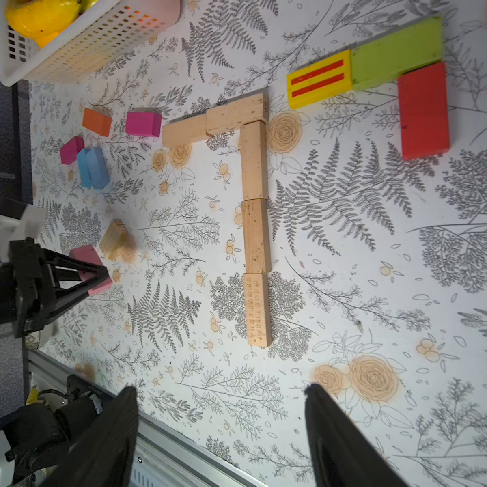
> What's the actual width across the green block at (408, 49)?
approx. 0.033 m
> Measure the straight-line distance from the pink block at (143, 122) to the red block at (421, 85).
approx. 0.322 m
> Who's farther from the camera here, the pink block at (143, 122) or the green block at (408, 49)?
the pink block
